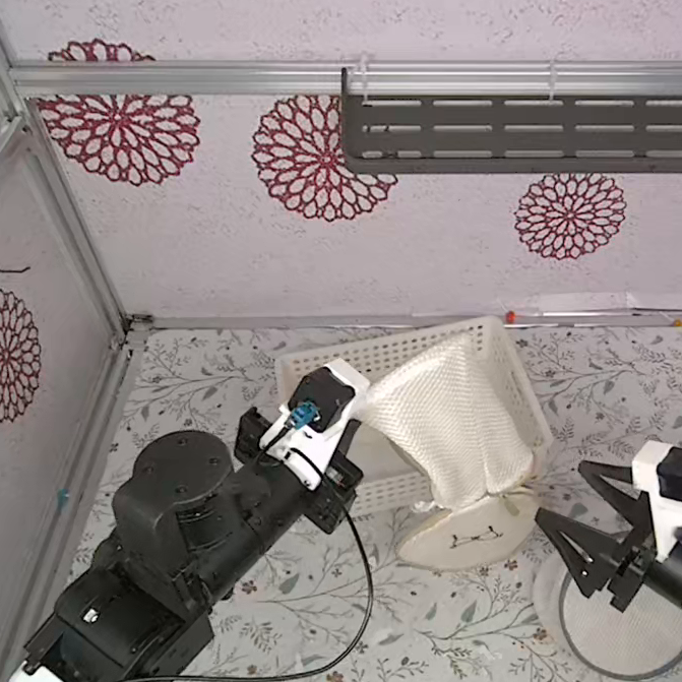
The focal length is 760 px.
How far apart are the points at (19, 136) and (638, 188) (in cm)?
84.0
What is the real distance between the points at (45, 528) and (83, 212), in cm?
45.6
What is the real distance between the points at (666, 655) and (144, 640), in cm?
59.7
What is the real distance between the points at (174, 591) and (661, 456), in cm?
35.2
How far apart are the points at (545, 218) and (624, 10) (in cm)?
31.9
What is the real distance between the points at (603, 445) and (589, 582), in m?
0.480
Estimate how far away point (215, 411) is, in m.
1.126
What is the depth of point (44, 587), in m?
0.965
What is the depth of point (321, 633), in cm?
90.4
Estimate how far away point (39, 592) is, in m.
0.966
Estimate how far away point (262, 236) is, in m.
1.152
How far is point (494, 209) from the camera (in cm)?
113.9
